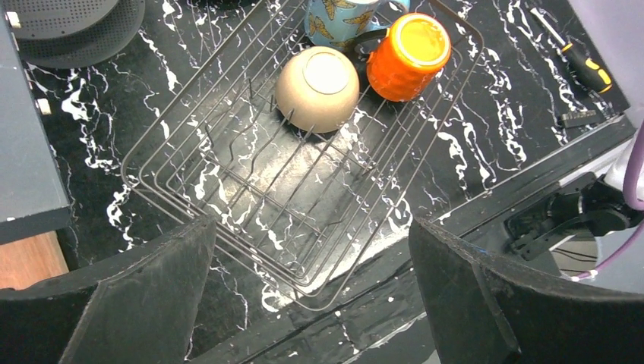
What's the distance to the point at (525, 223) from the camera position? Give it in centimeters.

50.9 centimeters

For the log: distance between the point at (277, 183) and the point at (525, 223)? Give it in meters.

0.389 meters

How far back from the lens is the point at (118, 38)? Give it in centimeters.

44.1 centimeters

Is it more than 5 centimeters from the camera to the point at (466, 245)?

yes

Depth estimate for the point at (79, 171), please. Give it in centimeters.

40.8 centimeters

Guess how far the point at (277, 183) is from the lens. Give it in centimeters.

45.3 centimeters

